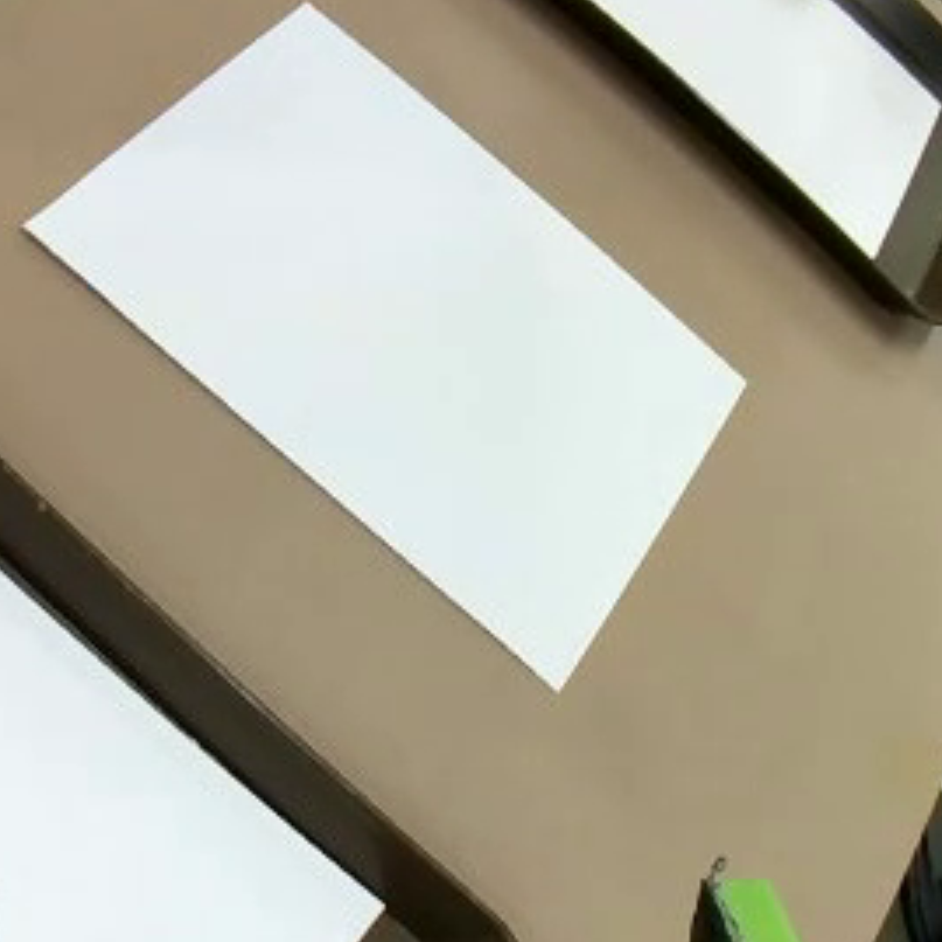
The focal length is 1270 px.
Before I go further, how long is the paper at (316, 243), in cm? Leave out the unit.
29.3
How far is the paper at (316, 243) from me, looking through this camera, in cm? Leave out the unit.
55.2
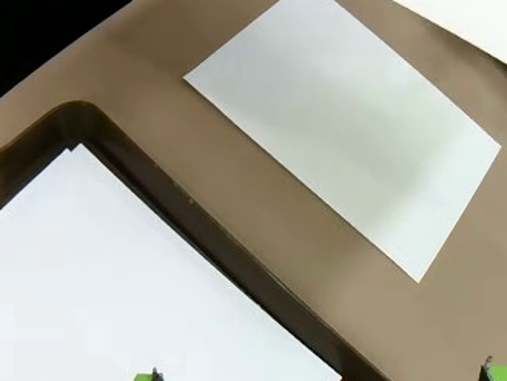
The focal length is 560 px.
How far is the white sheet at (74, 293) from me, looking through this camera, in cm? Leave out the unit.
40.2
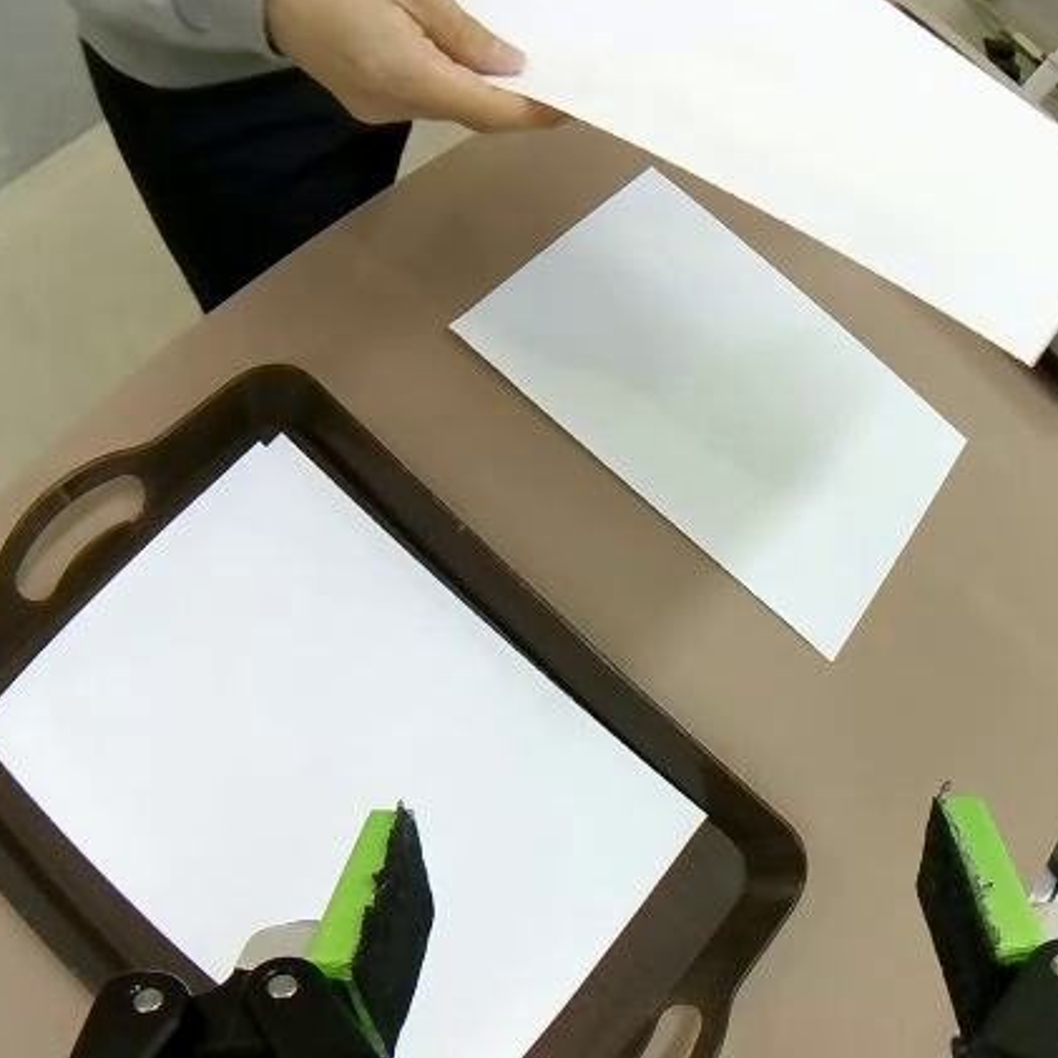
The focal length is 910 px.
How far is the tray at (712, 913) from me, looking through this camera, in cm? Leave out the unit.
43.5
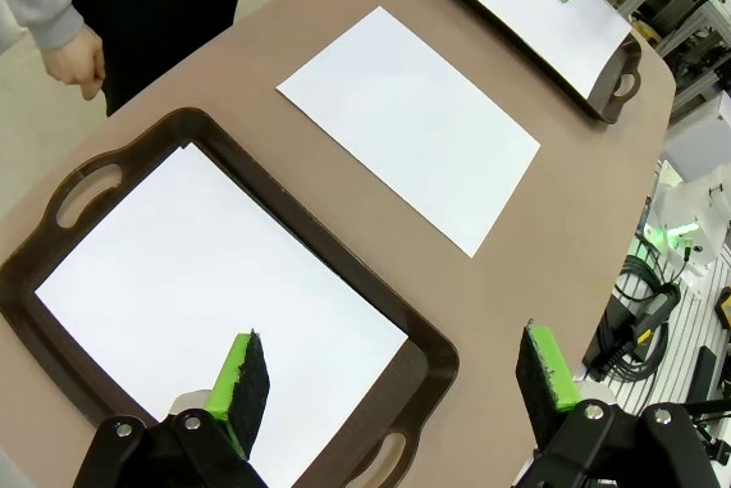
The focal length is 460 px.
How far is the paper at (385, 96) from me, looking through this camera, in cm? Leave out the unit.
55.2
